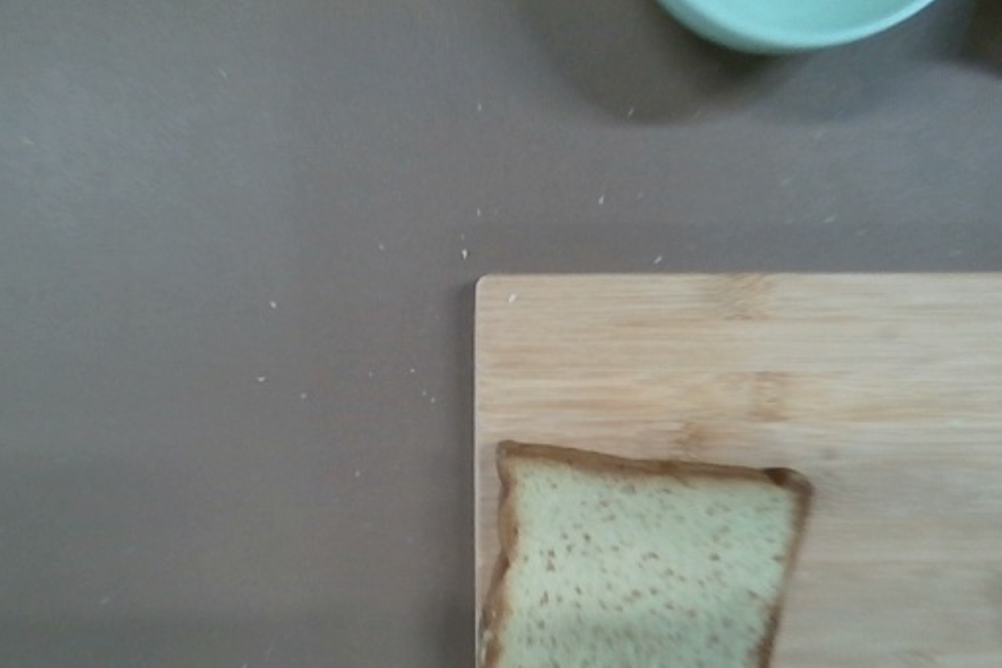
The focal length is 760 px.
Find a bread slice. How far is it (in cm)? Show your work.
Pixel: (643, 570)
Edge pixels: (482, 619), (770, 648)
Apparent size = √((770 − 482)² + (648 − 619)²) = 289 px
Actual size ≈ 11.6 cm
Distance = focal length × actual size ÷ apparent size = 760 × 11.6 ÷ 289 = 30.5 cm
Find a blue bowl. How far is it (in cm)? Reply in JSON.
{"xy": [765, 4], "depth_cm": 25.3}
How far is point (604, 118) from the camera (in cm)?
27.9
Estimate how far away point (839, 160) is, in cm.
28.1
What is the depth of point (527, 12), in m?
0.272
